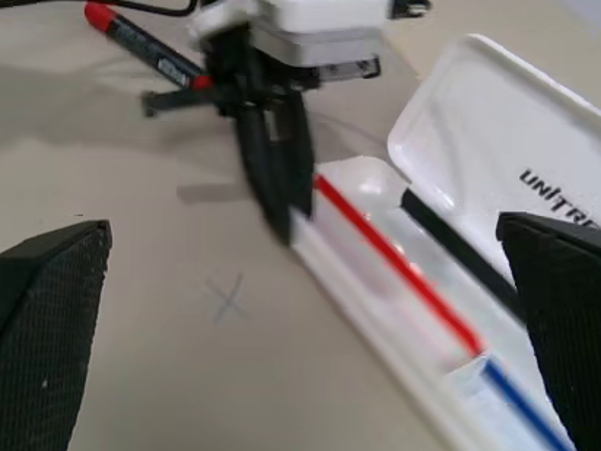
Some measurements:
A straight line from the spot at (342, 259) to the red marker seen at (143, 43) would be 220 mm long.
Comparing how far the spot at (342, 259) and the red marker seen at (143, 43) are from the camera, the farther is the red marker seen at (143, 43).
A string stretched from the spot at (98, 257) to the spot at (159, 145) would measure 260 mm.
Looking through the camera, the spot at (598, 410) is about 78 mm away.
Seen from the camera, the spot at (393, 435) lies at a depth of 240 mm.
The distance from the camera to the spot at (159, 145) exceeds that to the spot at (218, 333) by 89 mm.
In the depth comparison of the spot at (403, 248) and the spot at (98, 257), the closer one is the spot at (98, 257).
